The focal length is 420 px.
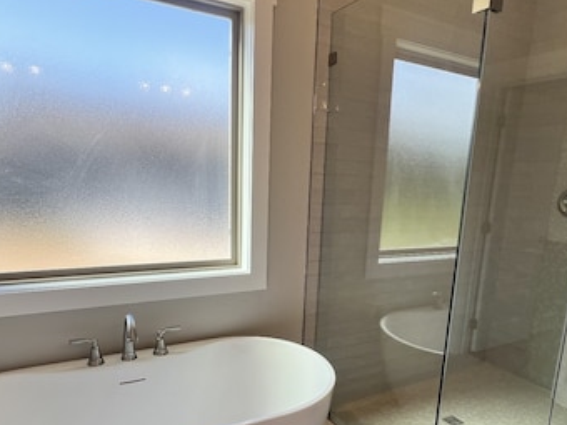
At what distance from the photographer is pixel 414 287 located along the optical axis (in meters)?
2.25

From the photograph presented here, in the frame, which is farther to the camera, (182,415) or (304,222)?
(304,222)

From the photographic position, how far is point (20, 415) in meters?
1.52

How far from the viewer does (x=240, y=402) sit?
1.84 m

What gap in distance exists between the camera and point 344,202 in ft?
7.38

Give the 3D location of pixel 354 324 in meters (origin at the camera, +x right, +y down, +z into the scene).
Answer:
(0.41, 0.65, 2.29)

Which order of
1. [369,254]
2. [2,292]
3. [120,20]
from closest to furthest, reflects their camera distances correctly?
1. [2,292]
2. [120,20]
3. [369,254]

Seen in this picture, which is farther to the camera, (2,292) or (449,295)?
(449,295)

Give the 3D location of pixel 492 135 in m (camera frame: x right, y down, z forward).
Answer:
(1.16, -0.40, 2.31)

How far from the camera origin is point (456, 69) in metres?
2.12

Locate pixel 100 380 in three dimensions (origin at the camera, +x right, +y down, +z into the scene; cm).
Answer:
(-72, 68, 163)

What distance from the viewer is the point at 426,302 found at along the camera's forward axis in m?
2.20

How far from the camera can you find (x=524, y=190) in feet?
8.80

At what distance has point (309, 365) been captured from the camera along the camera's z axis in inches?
67.6

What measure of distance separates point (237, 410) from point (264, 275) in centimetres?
65

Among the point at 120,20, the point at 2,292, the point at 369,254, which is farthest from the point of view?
the point at 369,254

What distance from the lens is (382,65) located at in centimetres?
225

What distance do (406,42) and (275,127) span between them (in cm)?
82

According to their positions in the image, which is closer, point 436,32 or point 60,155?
point 60,155

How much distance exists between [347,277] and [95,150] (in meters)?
1.36

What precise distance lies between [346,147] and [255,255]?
74 cm

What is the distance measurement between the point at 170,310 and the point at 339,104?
1302mm

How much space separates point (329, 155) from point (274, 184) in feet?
1.16
